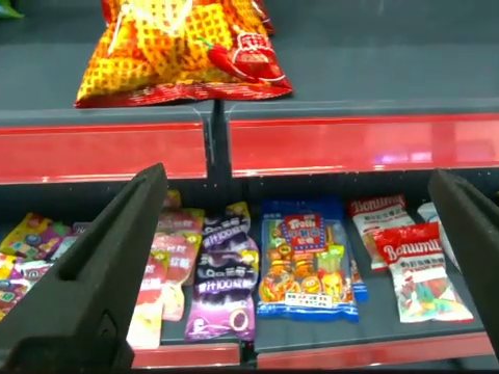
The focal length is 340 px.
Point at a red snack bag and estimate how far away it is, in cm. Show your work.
Pixel: (408, 244)
Endpoints: (407, 227), (436, 319)
Size in the image = √((436 - 407)² + (319 - 227)²) = 96 px
True size ≈ 14.5 cm
Depth = focal length · true size / size in the image = 340 · 14.5 / 96 = 51.4 cm
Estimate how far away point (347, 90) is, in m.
0.24
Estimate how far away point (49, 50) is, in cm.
28.5
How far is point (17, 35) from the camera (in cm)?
30.9
